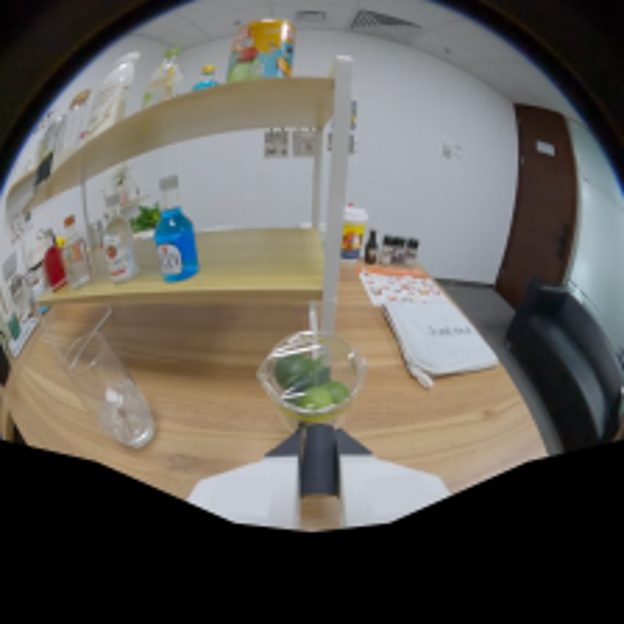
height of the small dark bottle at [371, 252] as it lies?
about 7.0 cm
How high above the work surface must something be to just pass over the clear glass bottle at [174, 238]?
about 25.0 cm
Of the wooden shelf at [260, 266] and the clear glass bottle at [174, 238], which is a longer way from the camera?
the wooden shelf
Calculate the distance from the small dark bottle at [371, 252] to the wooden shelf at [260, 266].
about 47.5 cm
